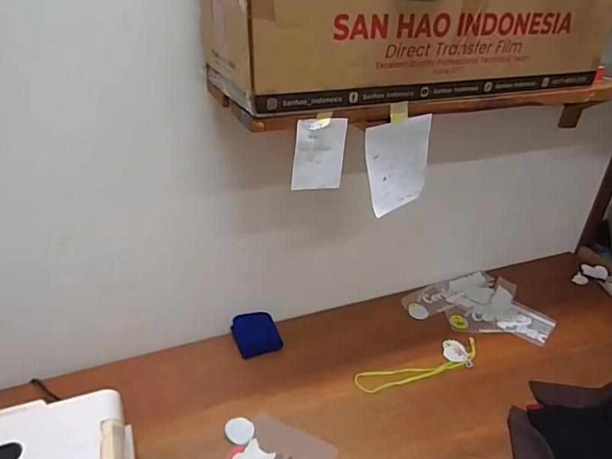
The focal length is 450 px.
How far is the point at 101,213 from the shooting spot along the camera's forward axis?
96.3 cm

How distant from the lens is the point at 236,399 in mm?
994

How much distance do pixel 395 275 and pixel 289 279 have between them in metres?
0.333

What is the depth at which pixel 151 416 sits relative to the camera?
0.939 meters

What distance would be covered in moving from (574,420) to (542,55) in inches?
29.31

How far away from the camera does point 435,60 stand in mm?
662

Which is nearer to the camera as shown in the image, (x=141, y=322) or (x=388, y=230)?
(x=141, y=322)

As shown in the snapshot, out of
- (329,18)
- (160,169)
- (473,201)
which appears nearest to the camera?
(329,18)

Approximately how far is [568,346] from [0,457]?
1.268 m

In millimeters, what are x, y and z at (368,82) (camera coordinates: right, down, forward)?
(88, -206, 639)

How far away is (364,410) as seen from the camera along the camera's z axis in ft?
3.243

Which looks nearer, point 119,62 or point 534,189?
point 119,62

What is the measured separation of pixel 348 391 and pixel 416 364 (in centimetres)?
19.7

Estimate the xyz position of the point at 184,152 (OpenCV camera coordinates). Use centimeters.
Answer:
(-28.1, -17.6, 103.3)

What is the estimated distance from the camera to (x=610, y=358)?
113.8cm

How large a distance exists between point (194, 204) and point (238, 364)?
0.405 m

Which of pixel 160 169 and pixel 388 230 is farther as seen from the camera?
pixel 388 230

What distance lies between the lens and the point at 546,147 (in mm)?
1391

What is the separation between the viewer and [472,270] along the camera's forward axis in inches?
58.01

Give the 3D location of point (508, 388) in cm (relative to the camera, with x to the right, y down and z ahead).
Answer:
(48.0, 37.7, 105.0)

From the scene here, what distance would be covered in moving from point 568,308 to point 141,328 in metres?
1.197

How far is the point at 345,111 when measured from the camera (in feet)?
2.132

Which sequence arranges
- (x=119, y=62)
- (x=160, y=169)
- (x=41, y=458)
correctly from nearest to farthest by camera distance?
1. (x=41, y=458)
2. (x=119, y=62)
3. (x=160, y=169)
